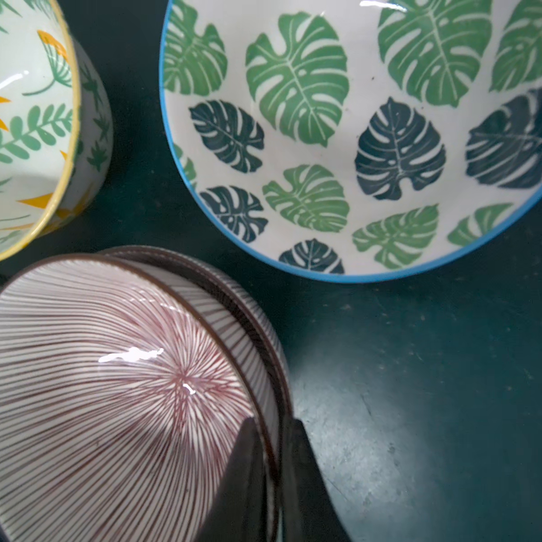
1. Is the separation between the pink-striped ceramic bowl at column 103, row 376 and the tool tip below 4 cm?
no
